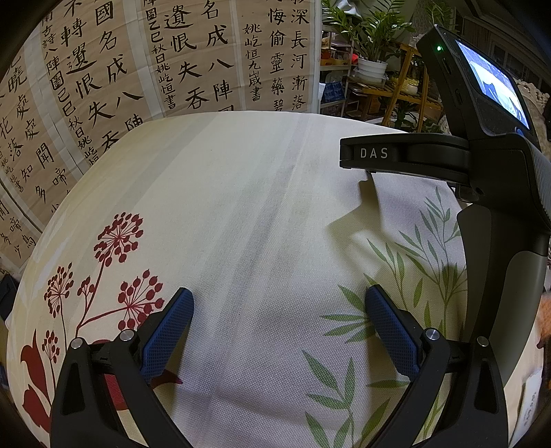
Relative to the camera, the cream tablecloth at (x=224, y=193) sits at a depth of 16.2 cm.
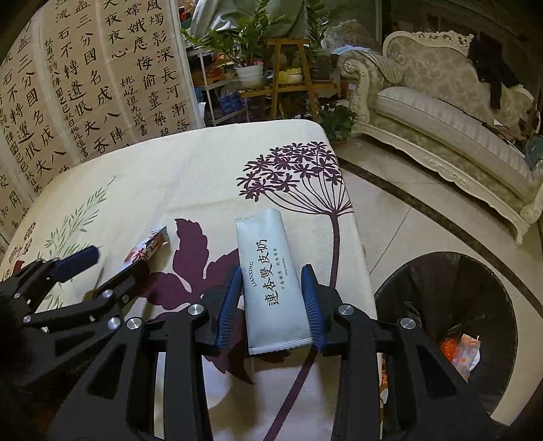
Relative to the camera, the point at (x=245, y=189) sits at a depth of 20.1 cm.
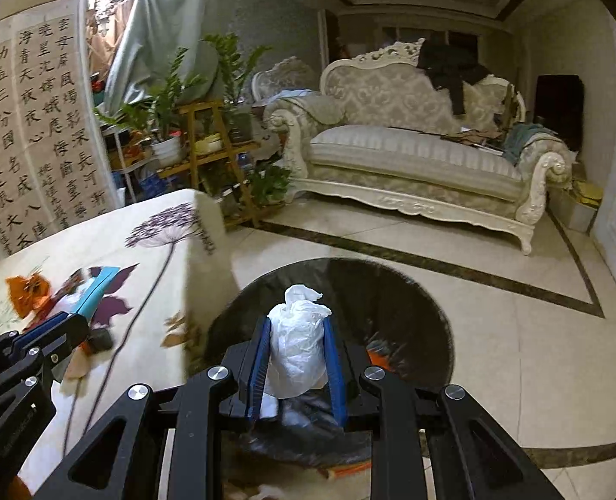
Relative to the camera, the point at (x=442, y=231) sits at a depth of 140.2 cm.
